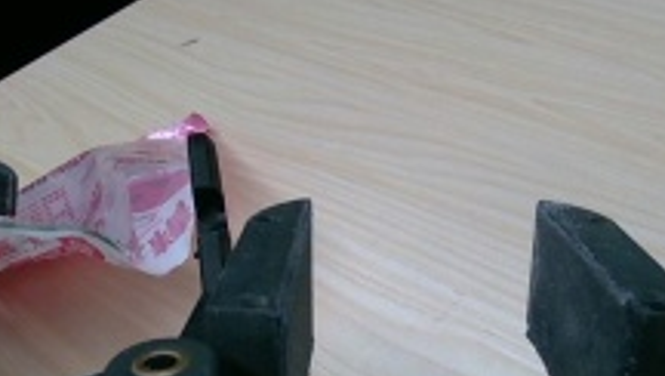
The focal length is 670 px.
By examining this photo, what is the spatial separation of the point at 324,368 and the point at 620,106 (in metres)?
0.225

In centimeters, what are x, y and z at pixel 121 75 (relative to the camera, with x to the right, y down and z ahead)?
(-15.7, -8.4, 51.1)

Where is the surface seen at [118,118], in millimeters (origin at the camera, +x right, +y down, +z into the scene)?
(-145, -47, 465)

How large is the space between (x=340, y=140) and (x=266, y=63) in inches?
4.50

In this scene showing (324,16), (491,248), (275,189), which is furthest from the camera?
(324,16)

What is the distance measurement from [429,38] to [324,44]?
76 millimetres

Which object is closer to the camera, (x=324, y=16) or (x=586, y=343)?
(x=586, y=343)

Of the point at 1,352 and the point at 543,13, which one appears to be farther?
the point at 543,13

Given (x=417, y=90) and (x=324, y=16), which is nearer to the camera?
(x=417, y=90)

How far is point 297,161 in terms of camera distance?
392 millimetres

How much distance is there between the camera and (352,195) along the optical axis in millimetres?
361

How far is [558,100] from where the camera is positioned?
387 millimetres

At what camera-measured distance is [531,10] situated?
0.464m

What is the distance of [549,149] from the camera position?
357 mm

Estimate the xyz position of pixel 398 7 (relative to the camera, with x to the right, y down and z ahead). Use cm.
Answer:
(5.0, -13.5, 50.4)

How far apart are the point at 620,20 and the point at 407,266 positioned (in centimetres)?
24.6

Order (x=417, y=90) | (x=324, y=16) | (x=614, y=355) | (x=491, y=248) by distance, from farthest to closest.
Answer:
(x=324, y=16)
(x=417, y=90)
(x=491, y=248)
(x=614, y=355)

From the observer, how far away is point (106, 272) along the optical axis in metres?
0.355

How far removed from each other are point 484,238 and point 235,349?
26.2 centimetres

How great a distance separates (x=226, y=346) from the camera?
0.236 feet

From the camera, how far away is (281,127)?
41.9cm

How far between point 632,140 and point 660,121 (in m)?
0.022

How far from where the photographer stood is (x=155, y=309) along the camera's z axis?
0.329 m
